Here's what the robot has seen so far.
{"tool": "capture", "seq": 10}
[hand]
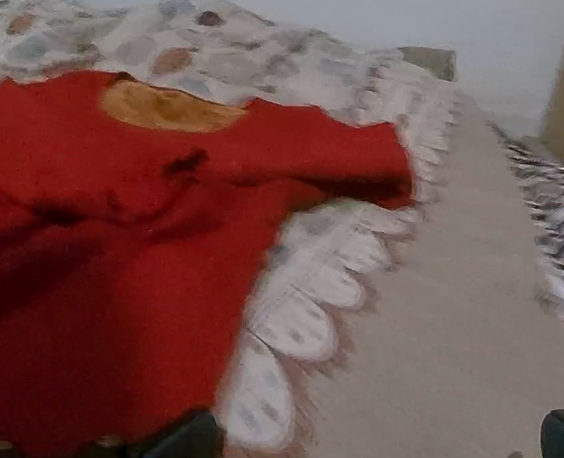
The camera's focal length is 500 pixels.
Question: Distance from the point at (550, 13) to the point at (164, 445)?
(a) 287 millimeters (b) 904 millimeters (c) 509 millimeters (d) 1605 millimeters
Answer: d

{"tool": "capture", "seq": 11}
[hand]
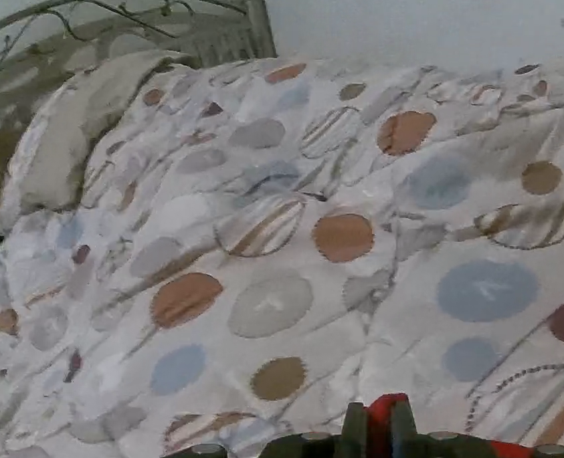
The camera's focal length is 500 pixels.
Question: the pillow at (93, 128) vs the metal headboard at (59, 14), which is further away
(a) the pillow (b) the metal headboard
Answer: b

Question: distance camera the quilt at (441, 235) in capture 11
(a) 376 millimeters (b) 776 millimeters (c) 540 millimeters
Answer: a

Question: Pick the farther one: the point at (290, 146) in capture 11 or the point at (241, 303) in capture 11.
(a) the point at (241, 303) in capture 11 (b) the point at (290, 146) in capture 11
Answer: b

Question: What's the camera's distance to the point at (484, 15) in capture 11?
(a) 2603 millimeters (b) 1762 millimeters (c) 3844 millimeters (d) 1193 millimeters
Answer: d

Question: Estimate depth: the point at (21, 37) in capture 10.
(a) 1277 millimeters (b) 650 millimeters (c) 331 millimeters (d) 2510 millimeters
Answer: b

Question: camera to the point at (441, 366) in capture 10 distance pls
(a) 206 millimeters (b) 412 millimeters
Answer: a

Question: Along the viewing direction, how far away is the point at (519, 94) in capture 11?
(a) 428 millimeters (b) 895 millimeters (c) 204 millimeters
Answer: a

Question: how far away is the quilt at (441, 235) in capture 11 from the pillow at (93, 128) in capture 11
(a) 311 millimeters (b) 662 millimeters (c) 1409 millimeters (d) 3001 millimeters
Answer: b

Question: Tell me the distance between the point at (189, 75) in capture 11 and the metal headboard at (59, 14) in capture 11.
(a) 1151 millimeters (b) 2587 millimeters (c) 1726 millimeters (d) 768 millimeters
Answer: d

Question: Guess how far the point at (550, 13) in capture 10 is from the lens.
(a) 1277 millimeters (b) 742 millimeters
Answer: a

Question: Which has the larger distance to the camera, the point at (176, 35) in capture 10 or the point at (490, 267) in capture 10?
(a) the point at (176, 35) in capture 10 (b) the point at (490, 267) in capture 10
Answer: a

